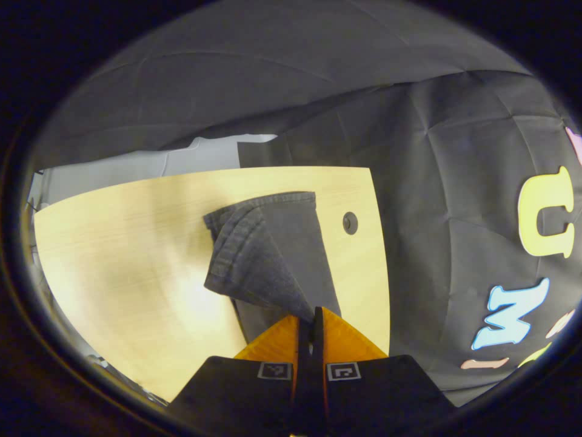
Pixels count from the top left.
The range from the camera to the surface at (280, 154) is 1367 mm.
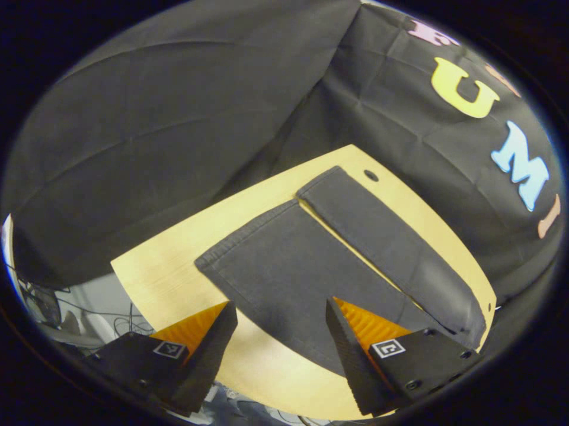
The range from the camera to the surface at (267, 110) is 914 mm.
